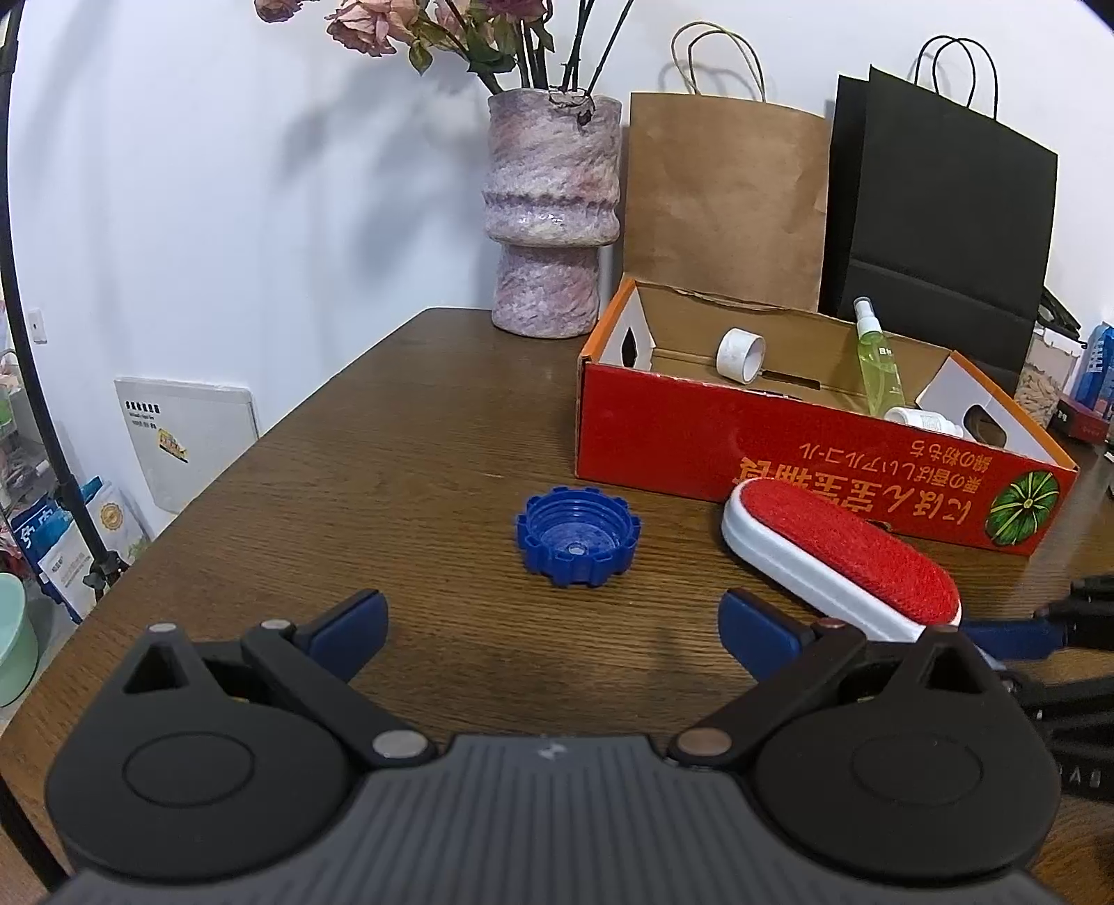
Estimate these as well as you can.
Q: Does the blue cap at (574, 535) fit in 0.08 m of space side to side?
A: Yes.
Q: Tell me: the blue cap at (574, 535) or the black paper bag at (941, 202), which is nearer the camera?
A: blue cap
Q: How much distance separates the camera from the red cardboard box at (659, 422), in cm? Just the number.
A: 25.9
